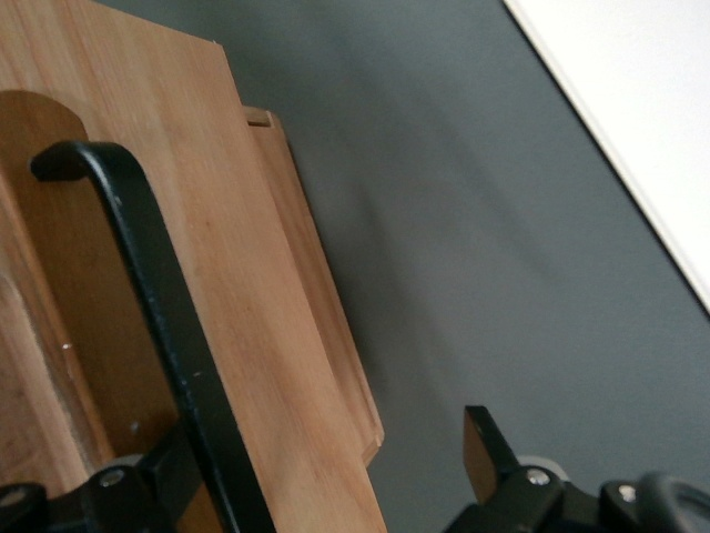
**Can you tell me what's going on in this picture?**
A tilted close-up shows a light brown wooden panel with a long black bar in front of it. Behind it is a plain grey surface, with a bright white area in the upper right corner. Dark gripper parts with shiny screws poke in along the bottom edge.

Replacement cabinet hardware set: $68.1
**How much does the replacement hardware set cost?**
$68.1

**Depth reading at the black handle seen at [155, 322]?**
10.8 cm.

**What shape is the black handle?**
A long bar, bent at the end

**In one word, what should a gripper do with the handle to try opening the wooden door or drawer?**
Pull

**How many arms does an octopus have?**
Eight arms

